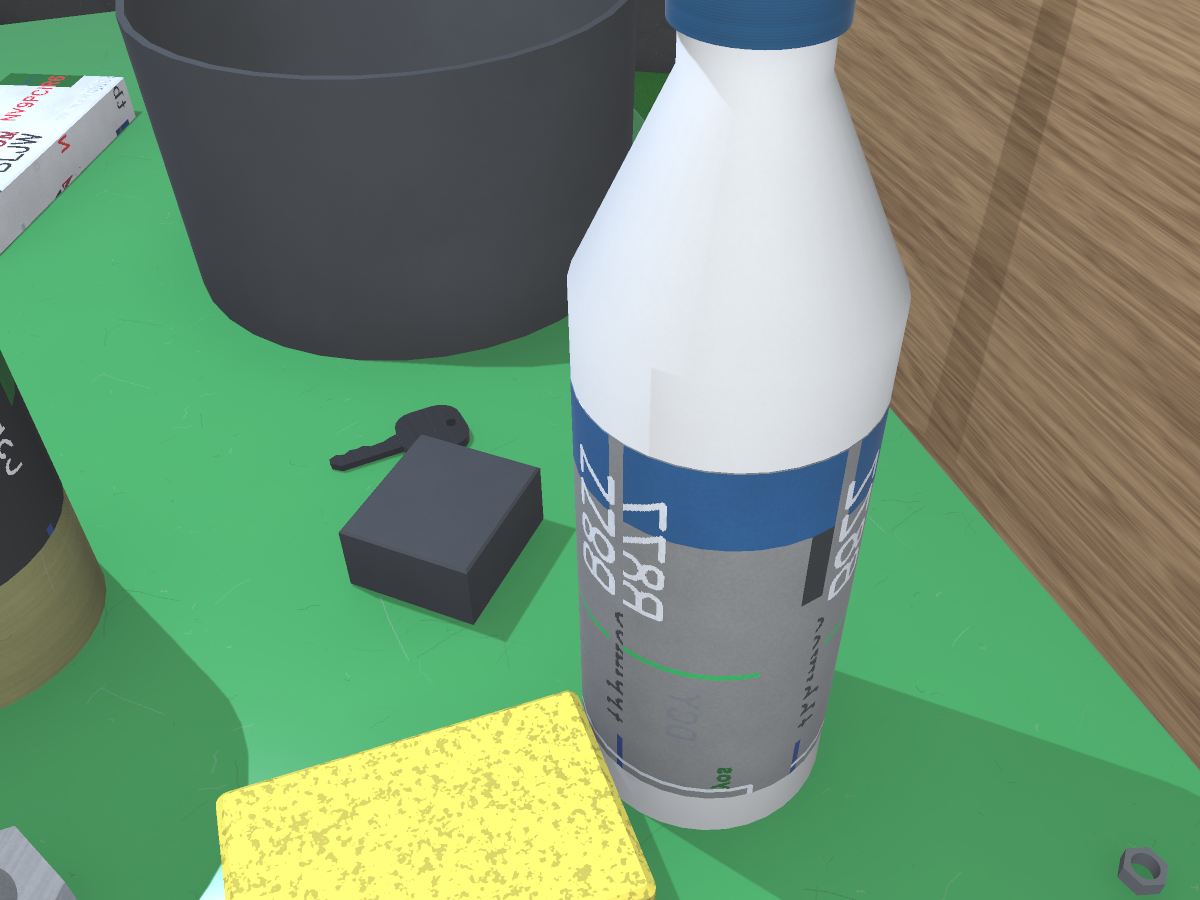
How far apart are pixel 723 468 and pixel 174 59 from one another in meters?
0.273

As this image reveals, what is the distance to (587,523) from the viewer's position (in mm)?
233

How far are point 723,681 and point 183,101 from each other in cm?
28.0

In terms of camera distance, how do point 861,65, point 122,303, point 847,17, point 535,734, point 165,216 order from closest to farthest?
point 847,17 < point 535,734 < point 122,303 < point 165,216 < point 861,65

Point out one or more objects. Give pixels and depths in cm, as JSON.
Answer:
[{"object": "nut", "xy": [1148, 862], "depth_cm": 26.9}, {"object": "block", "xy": [443, 528], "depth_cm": 32.8}]

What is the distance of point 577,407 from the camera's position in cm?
21.6

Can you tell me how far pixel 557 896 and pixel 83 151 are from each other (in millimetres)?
475

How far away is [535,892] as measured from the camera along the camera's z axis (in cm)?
23.7

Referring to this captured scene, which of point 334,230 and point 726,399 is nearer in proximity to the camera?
point 726,399

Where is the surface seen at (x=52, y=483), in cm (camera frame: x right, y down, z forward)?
(-15.4, 0.9, 30.9)

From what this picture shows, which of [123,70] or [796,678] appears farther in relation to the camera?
[123,70]

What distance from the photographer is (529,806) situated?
0.828 feet

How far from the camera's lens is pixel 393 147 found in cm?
37.1

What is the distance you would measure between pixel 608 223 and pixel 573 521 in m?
0.181

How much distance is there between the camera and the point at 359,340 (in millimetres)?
425

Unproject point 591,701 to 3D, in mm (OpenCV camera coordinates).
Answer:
(-2, 63, 275)

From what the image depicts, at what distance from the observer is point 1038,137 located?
2.012 feet

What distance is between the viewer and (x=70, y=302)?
46.6cm
